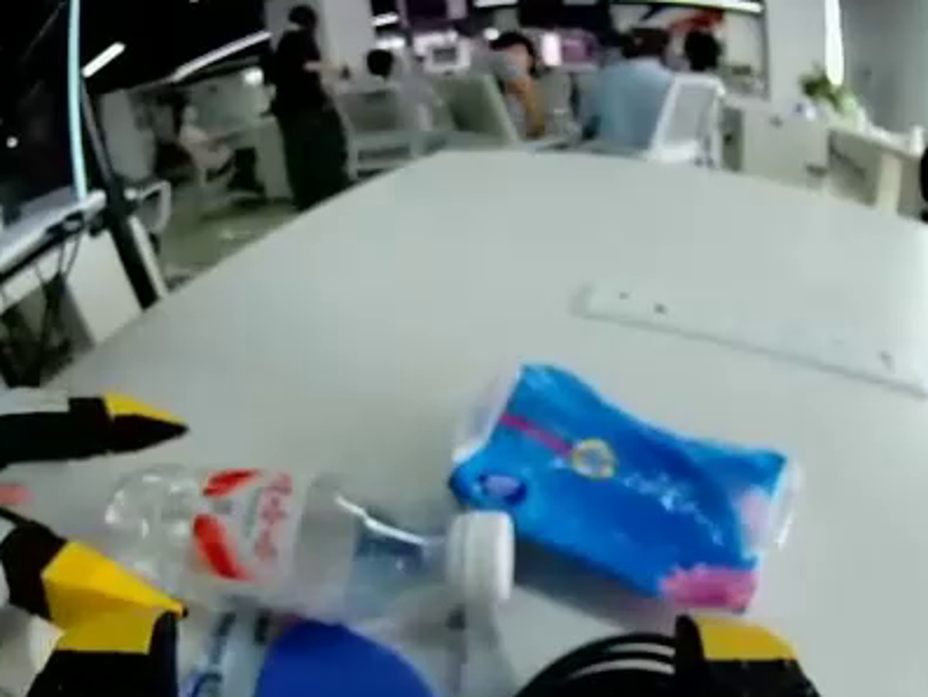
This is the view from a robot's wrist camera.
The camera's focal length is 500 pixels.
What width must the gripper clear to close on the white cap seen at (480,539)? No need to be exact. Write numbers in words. Two centimetres.
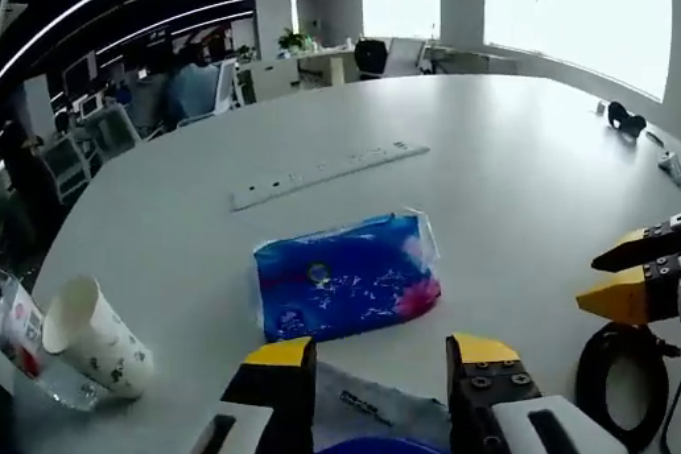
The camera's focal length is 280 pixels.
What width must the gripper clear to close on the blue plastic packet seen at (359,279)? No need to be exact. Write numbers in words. Eight centimetres.
